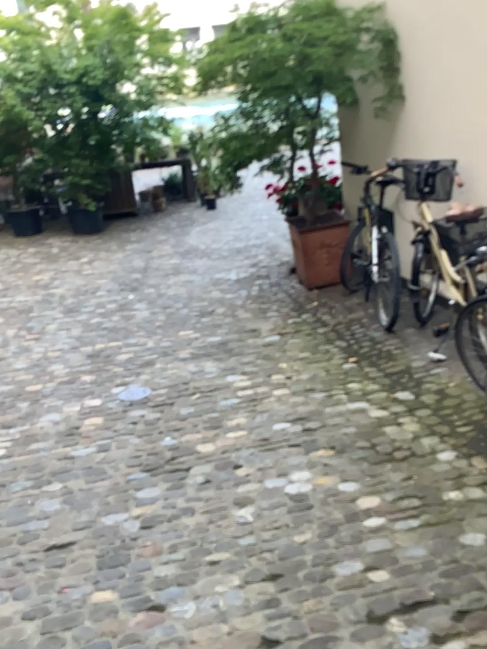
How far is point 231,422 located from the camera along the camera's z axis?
3920mm

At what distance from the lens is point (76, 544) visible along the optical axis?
9.57 feet

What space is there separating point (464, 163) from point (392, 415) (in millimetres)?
1786

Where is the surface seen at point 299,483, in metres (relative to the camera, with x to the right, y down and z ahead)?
(0.24, 0.67, 3.20)

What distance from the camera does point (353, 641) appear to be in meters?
2.21

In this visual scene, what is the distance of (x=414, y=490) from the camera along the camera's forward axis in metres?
3.02

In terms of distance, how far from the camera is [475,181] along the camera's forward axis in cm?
451

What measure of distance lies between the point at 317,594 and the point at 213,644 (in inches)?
14.8

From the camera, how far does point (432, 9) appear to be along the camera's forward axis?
184 inches

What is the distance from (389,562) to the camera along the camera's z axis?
256 cm

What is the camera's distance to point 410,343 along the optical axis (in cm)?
483

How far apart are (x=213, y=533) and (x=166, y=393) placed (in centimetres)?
161

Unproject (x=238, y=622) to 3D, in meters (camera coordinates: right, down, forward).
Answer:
(-0.01, 0.92, 2.36)

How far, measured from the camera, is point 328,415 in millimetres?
3877

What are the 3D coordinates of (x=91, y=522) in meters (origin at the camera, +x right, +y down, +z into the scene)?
(-0.61, 0.79, 3.07)
